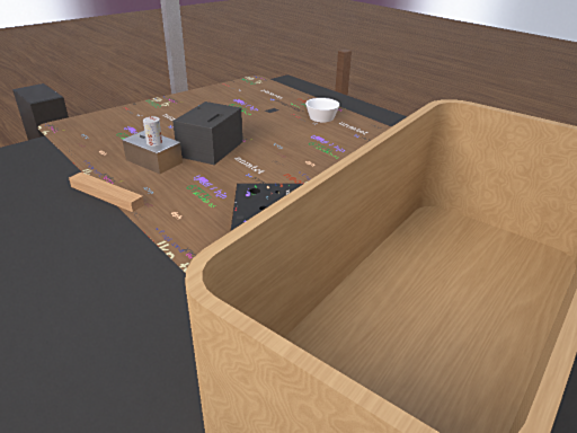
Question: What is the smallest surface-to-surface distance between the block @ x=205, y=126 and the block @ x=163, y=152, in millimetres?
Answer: 8 millimetres

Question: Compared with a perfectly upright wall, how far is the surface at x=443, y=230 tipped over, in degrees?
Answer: 90°

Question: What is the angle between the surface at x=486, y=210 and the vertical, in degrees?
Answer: 0°

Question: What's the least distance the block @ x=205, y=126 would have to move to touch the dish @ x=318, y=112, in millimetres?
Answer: 133 millimetres

